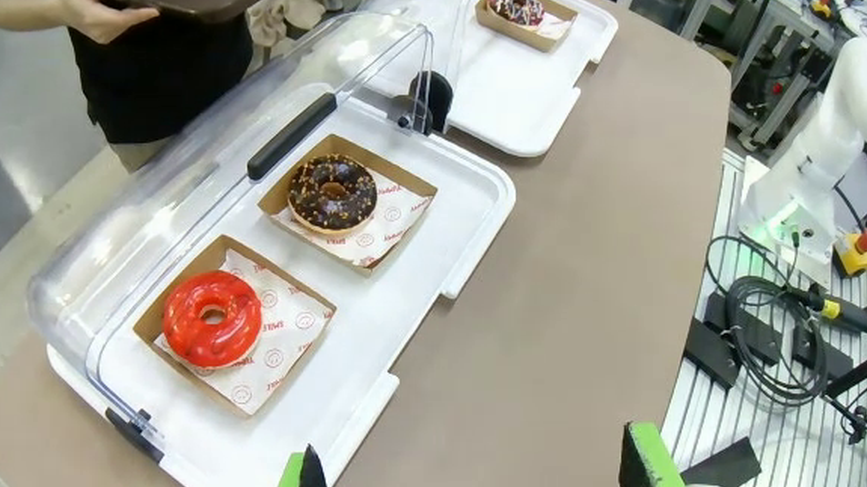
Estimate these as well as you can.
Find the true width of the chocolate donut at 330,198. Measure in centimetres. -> 9.1
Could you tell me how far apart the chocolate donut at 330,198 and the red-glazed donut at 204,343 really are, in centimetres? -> 19.7
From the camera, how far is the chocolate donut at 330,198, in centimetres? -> 54.5
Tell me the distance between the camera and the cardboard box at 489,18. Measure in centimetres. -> 77.3
